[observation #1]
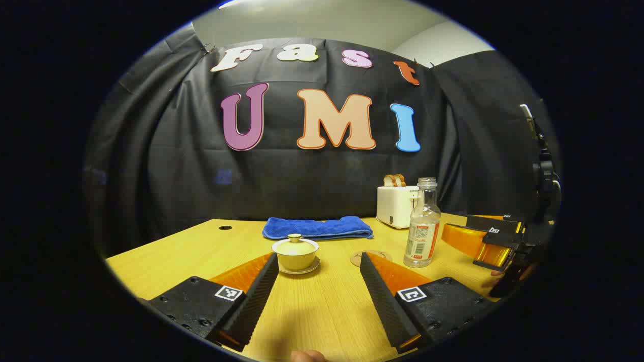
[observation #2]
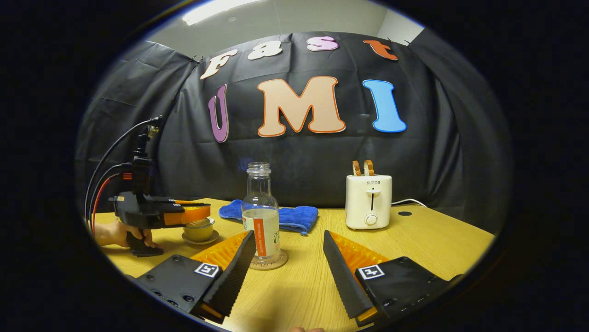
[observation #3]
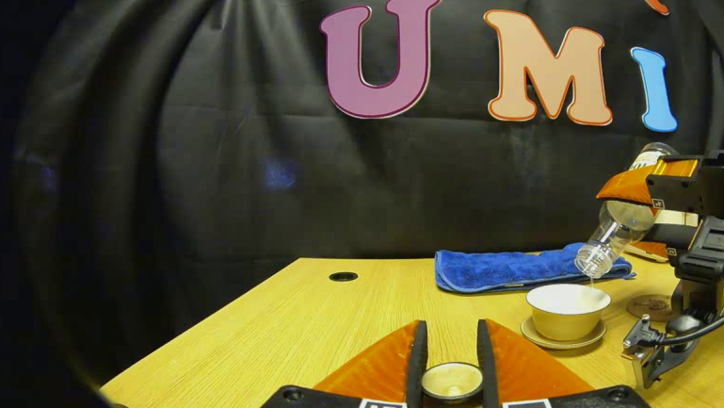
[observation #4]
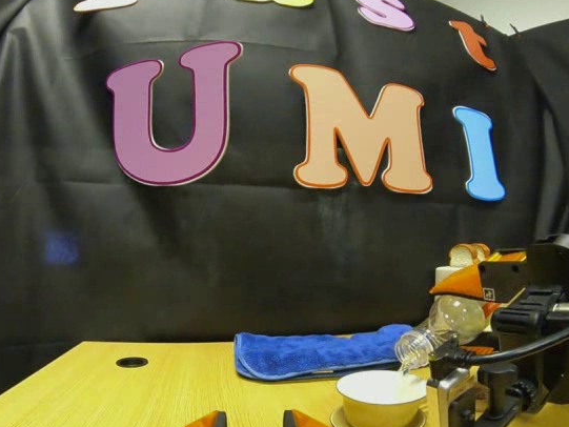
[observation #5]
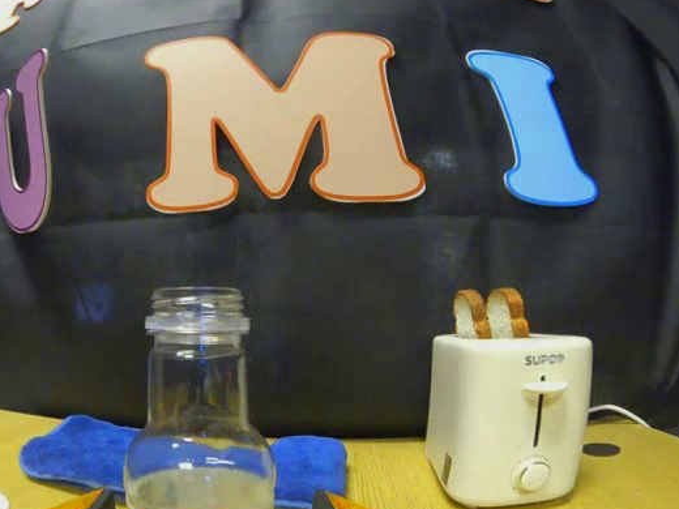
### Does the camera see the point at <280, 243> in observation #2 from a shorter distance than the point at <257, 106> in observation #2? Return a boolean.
true

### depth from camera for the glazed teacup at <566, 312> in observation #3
20 centimeters.

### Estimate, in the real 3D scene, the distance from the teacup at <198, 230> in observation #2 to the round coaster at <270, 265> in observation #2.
I get 18 centimeters.

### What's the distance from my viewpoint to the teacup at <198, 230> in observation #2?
Close to 23 centimeters.

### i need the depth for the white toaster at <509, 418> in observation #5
That's 29 centimeters.

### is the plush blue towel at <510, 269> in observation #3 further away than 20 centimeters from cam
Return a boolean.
true

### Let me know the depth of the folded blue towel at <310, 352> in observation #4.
Around 42 centimeters.

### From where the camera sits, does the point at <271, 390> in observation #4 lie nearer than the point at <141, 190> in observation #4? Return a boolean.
true

